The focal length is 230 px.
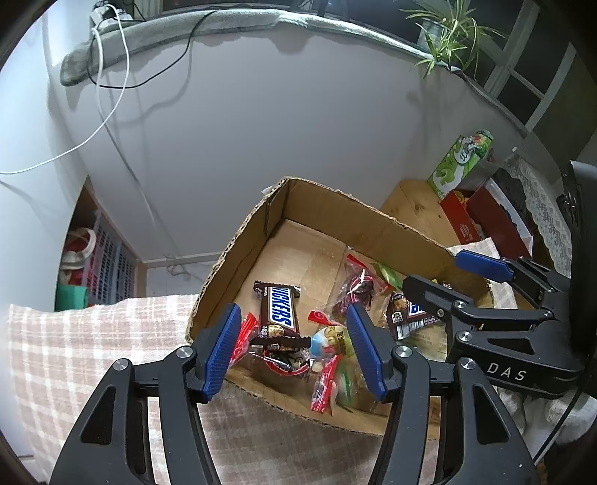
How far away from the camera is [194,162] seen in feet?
1.616

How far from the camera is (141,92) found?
292 mm

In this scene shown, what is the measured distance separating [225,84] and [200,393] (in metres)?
0.472

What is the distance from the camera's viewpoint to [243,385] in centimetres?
11.9

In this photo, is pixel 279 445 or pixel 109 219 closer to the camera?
pixel 279 445

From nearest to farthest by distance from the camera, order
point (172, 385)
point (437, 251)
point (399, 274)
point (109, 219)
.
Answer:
point (172, 385) < point (437, 251) < point (399, 274) < point (109, 219)

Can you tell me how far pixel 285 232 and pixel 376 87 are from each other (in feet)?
1.428

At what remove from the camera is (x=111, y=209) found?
51.9cm

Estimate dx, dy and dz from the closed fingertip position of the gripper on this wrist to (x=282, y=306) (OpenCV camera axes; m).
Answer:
(-0.008, 0.008, 0.034)

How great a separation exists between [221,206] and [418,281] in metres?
0.627

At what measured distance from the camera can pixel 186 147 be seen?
0.449 metres

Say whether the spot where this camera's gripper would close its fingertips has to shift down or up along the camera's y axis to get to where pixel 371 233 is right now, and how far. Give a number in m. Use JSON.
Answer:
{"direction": "up", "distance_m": 0.050}

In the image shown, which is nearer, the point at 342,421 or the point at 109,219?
the point at 342,421

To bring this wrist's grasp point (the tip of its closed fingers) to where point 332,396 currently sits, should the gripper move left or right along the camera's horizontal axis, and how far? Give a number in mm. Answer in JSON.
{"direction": "right", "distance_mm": 28}

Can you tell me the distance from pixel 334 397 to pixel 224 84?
499 mm

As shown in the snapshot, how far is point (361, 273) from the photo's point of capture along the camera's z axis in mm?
201

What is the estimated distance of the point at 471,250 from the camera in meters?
0.293

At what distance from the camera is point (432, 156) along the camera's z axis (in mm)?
647

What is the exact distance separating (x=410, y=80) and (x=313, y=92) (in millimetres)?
249

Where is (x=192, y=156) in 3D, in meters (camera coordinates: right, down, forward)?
(-0.242, -0.217, 0.475)

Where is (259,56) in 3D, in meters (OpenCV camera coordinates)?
(-0.064, -0.353, 0.309)

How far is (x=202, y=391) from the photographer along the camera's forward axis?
0.063 meters

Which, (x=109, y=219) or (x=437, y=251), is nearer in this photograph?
(x=437, y=251)

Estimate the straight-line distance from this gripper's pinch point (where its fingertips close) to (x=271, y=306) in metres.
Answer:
0.036

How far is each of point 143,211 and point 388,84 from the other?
2.436ft

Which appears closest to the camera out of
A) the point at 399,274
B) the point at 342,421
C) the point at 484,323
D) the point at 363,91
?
the point at 484,323

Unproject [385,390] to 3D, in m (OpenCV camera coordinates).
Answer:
(0.031, 0.049, 0.063)
